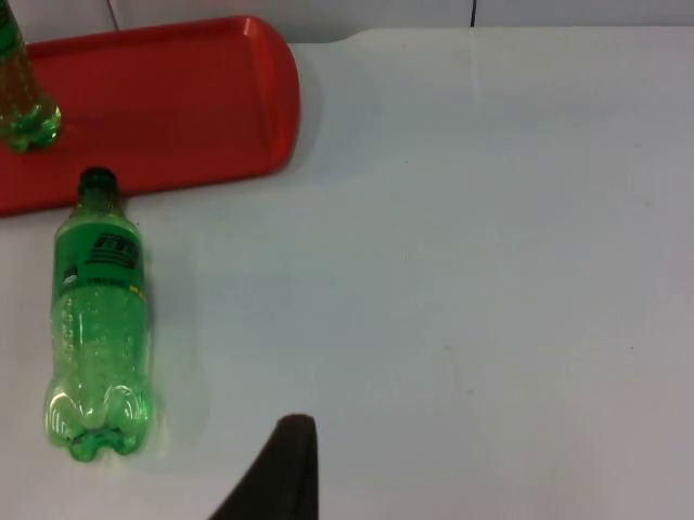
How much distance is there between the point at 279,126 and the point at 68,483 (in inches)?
13.66

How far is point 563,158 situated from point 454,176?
0.321 ft

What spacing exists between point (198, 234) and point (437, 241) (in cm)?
19.4

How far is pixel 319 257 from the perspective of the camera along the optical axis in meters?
0.52

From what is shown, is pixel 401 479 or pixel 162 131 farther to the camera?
pixel 162 131

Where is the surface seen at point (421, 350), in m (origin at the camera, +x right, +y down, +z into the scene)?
(0.053, 0.050, 0.463)

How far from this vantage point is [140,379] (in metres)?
0.42

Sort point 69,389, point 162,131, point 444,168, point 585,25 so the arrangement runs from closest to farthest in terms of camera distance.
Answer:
point 69,389
point 444,168
point 162,131
point 585,25

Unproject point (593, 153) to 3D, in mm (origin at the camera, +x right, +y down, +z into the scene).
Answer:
(218, -111, 587)

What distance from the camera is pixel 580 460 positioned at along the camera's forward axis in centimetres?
40.8

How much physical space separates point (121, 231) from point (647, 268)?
39.0 cm

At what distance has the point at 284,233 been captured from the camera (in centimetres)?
53.9

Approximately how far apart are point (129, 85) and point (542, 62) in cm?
42.0

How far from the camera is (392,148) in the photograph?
1.974 ft

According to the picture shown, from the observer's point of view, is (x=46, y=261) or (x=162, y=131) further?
(x=162, y=131)

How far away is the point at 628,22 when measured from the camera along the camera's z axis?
71.2 cm

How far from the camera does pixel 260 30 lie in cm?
69.4

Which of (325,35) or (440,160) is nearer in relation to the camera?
(440,160)

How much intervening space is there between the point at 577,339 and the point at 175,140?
393 millimetres

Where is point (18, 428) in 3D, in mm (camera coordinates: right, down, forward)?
(-214, 98, 437)

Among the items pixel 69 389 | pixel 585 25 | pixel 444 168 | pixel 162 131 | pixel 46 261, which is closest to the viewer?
pixel 69 389

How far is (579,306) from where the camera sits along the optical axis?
482 millimetres

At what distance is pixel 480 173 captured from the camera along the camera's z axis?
576 millimetres
